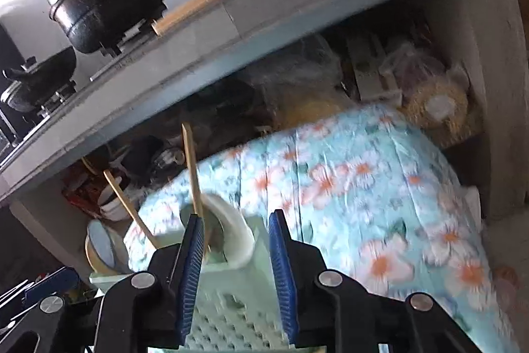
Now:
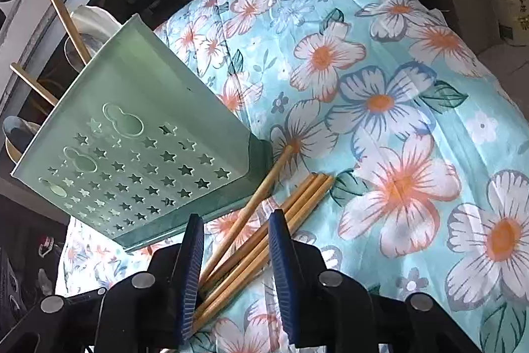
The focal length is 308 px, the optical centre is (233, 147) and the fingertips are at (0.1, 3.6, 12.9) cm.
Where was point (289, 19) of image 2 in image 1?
[361, 214]
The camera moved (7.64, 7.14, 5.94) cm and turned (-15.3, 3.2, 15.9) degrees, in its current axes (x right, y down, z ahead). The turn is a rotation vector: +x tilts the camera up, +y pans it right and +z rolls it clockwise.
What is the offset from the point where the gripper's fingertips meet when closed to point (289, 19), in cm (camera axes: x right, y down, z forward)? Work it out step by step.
Same point in image 1: (361, 214)
Lens distortion: too large to triangulate
Depth by eye ≈ 27.5 cm
Right of the camera ≈ 5.4 cm
Down from the camera ≈ -12.3 cm
From the fingertips = (right, down, depth) - fingertips = (5.4, -12.3, 27.5) - (0.1, 3.6, 12.9) = (5.3, -15.9, 14.6) cm
Is that point where the fingertips would close? no
